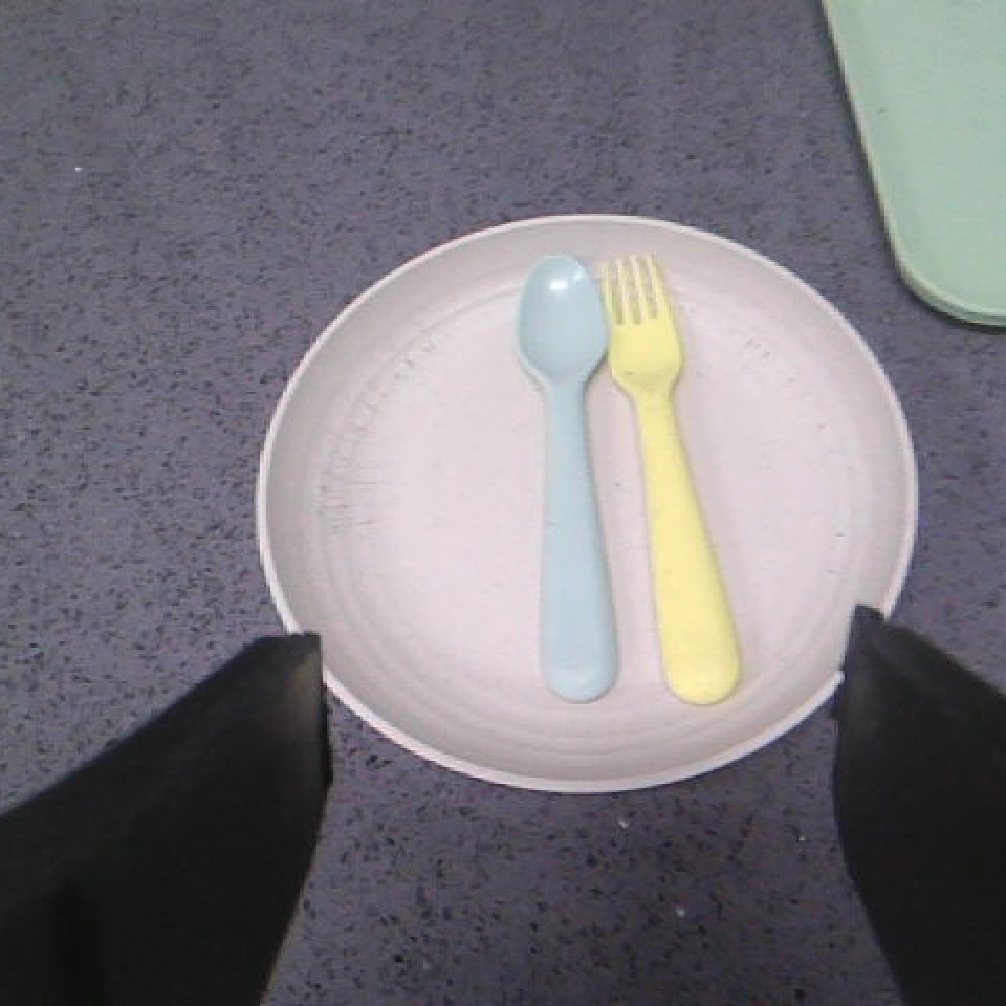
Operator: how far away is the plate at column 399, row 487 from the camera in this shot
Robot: 0.342 meters.
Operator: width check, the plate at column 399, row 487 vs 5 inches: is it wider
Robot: Yes.
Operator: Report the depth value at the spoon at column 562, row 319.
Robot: 0.360 meters.
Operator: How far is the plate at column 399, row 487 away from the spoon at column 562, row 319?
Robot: 0.082 meters.
